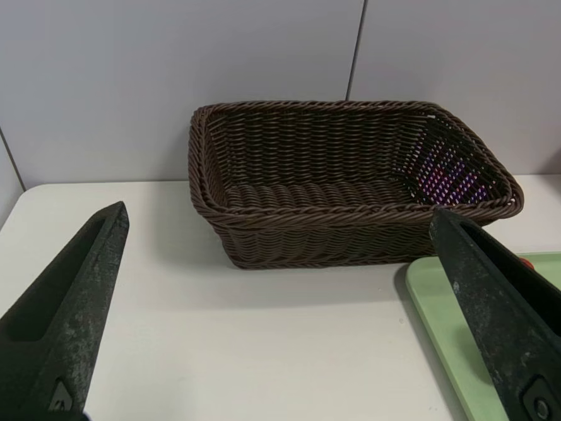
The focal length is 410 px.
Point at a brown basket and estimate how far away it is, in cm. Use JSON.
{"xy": [348, 182], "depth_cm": 51.7}
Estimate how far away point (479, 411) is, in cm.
30.6
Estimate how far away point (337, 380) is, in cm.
32.7
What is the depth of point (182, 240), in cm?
44.7
